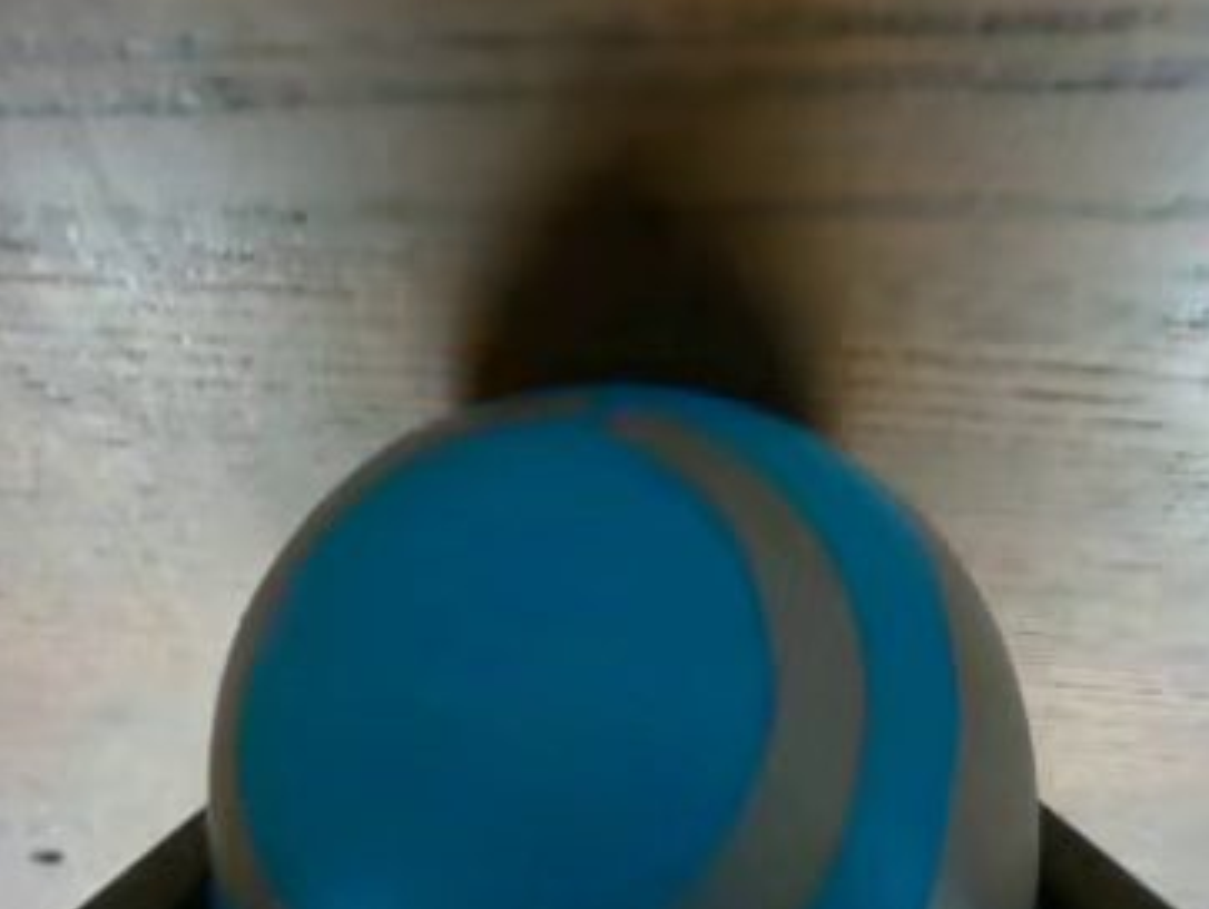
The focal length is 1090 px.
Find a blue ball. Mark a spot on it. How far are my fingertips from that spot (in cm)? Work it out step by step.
Where the fingertips would meet: pixel (620, 798), depth ≈ 9.5 cm
Blue ball: pixel (622, 766), depth ≈ 6.4 cm
Ahead = object depth − fingertip depth = 6.4 − 9.5 = -3.1 cm
Right of the fingertips ≈ 0.0 cm
Down from the fingertips ≈ -1.3 cm
Total distance = √(ahead² + right² + down²) = √((-3.1)² + 0.0² + (-1.3)²) = 3.4 cm
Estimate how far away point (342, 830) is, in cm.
6.5
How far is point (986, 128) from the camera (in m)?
0.07
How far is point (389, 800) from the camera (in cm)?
6.5
